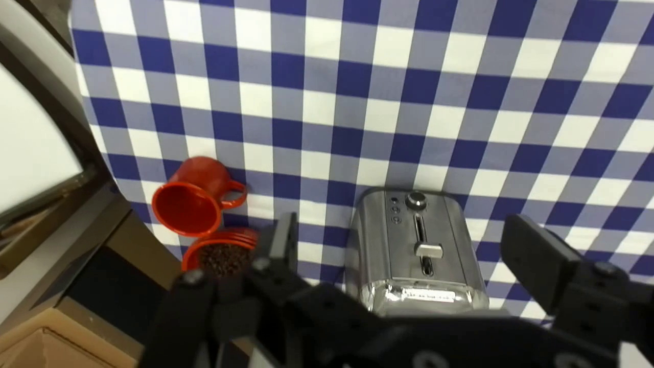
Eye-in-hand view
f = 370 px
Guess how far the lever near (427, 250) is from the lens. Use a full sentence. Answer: The lever near (427, 250) is at a depth of 0.438 m.
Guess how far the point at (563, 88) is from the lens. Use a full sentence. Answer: The range from the camera to the point at (563, 88) is 0.439 m.
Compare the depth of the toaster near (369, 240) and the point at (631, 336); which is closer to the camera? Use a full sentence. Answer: Of the toaster near (369, 240) and the point at (631, 336), the lower depth value goes to the point at (631, 336).
